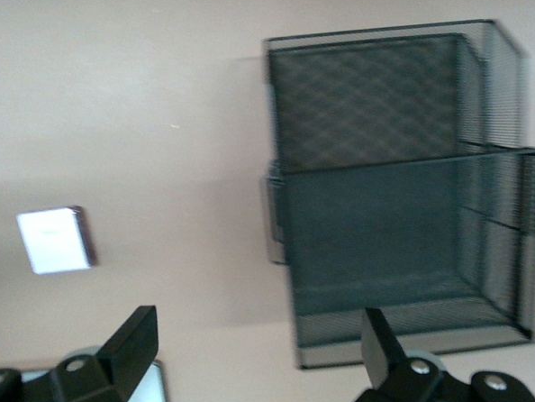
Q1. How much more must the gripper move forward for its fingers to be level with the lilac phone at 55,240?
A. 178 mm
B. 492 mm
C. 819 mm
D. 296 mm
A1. D

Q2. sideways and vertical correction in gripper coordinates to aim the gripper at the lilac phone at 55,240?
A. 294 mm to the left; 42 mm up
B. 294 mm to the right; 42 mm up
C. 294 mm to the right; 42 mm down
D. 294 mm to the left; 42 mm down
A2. D

